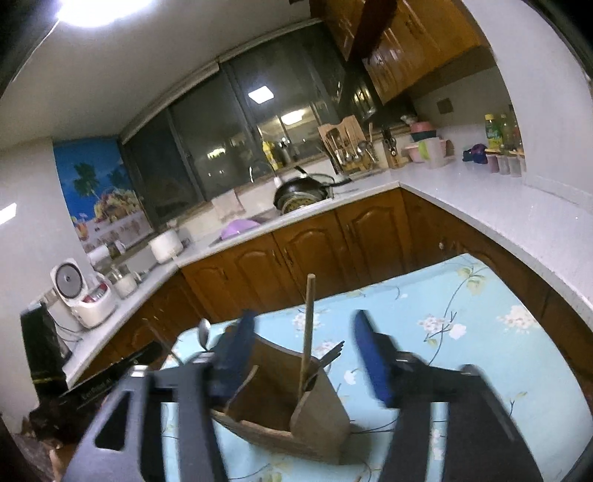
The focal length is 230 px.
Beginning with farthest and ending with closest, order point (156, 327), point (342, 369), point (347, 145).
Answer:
point (347, 145), point (156, 327), point (342, 369)

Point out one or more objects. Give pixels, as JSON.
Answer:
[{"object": "chopstick", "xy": [307, 326]}]

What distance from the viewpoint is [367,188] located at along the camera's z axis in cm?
100.5

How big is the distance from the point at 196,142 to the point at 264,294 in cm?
139.6

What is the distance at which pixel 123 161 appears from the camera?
63.05 inches

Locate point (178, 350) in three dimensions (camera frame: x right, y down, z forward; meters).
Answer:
(-0.309, 0.245, 0.482)

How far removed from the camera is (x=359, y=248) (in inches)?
43.45

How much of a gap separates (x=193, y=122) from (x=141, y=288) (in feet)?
4.595

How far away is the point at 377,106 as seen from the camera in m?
1.343

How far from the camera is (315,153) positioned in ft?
5.202

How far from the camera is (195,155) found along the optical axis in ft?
5.464

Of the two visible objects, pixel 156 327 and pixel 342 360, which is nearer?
pixel 342 360

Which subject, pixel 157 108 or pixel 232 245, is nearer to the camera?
pixel 232 245

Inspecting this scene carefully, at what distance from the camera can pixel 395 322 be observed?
32.9 cm

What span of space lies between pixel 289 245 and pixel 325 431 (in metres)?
1.009

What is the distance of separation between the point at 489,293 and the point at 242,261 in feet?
3.700

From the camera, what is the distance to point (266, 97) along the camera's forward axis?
1468mm

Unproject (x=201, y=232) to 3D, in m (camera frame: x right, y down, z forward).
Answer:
(-0.813, -0.172, 1.744)
